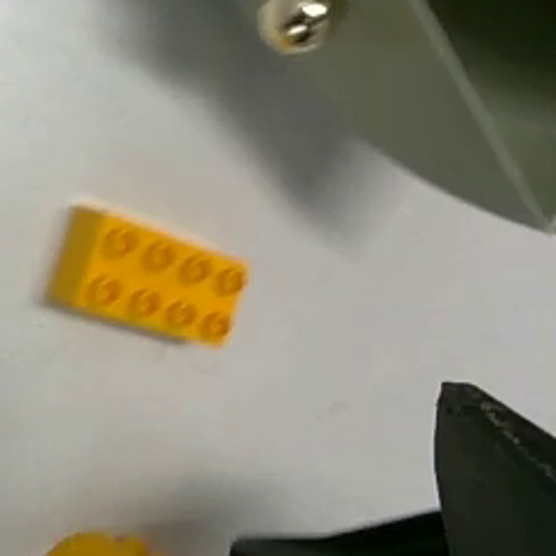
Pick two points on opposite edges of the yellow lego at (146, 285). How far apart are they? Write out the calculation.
Real size ≈ 3.2 cm
Opposite edges: (133, 327), (163, 233)
Size in pixels = √((163 - 133)² + (327 - 233)²) = 99 px
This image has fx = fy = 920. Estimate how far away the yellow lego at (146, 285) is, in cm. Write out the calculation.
Depth = focal length · real size / size in pixels = 920 · 3.2 / 99 = 29.7 cm
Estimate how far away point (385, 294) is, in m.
0.404
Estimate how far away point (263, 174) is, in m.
0.347
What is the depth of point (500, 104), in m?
0.331
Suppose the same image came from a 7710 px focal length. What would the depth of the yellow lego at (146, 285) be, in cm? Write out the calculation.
Depth = focal length · real size / size in pixels = 7710 · 3.2 / 99 = 249.2 cm
